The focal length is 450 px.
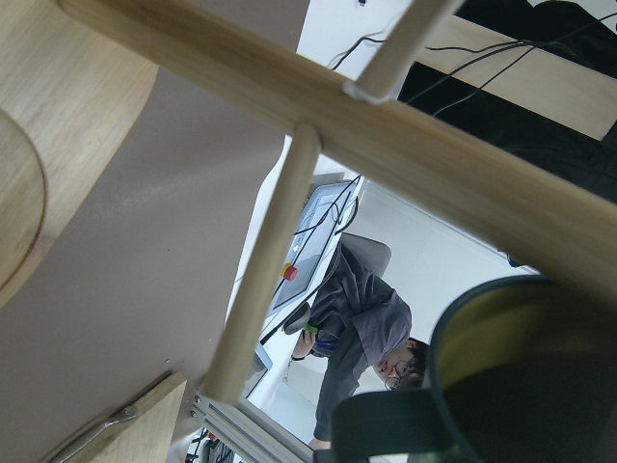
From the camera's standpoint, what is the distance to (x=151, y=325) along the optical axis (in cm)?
37.7

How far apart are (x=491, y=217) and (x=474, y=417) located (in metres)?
0.087

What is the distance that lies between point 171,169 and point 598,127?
2.577 feet

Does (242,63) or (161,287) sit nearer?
(242,63)

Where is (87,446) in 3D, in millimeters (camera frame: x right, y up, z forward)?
(-189, -181, 381)

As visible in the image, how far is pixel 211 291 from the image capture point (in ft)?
1.457

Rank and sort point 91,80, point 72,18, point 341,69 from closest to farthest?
point 72,18 → point 91,80 → point 341,69

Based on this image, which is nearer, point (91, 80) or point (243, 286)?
point (243, 286)

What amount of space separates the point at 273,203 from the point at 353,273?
4.776 feet

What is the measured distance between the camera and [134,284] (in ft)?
1.066

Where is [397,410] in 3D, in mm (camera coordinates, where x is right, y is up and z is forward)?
(23, -45, 116)

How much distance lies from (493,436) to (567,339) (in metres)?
0.049

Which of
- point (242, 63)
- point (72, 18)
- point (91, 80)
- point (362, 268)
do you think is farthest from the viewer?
point (362, 268)

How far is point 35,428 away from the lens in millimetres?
311

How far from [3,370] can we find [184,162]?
163 millimetres

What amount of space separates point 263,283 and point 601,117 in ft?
2.834

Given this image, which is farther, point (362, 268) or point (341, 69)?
point (362, 268)

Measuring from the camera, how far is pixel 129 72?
0.213 m

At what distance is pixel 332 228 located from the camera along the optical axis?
993 mm

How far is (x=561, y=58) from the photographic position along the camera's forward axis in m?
0.784

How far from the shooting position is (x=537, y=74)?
793 millimetres

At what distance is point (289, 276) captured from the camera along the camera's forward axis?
2.770 feet

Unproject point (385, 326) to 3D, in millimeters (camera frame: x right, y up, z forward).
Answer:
(262, -318, 1544)
